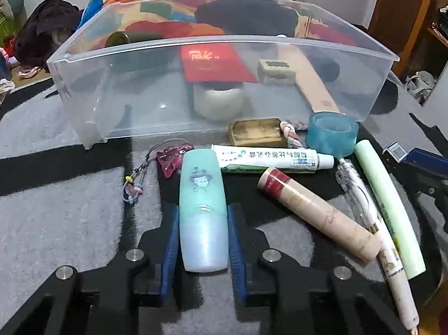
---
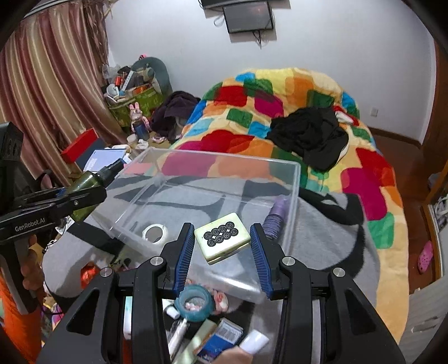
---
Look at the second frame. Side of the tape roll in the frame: left.
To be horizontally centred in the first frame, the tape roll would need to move left.
